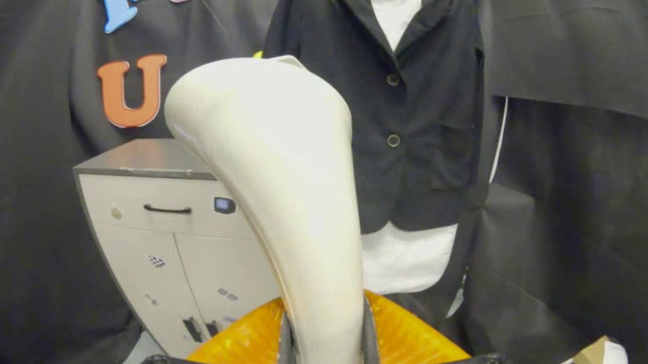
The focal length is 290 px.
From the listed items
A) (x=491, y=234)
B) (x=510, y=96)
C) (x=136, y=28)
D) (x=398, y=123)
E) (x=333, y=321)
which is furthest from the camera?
(x=491, y=234)

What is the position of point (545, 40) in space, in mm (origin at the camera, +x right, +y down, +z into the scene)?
(701, -519, 576)

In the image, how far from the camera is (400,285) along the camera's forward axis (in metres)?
0.591

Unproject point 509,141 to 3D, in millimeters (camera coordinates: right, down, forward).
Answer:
(730, -184, 946)

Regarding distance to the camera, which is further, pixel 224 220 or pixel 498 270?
pixel 498 270

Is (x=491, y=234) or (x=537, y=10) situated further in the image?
(x=491, y=234)

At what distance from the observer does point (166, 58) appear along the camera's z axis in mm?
736

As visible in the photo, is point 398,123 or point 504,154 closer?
point 398,123

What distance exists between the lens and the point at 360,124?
0.458m

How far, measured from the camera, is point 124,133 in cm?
79.7

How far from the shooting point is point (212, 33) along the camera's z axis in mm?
734

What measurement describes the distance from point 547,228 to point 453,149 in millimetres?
636

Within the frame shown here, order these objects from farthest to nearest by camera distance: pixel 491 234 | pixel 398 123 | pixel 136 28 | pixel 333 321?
pixel 491 234
pixel 136 28
pixel 398 123
pixel 333 321

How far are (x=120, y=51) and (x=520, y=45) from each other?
1.392 metres

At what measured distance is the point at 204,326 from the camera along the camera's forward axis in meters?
0.620

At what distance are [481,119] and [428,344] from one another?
1.840 ft

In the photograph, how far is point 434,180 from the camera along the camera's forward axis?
20.10 inches

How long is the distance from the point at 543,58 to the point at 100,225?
1.336 metres

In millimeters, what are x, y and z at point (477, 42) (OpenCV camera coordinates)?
(307, -324, 446)

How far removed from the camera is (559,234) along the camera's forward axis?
2.244 feet

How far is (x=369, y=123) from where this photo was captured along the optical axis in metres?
0.458

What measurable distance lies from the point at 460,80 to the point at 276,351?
1.750 feet

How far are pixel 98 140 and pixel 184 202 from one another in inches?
25.93
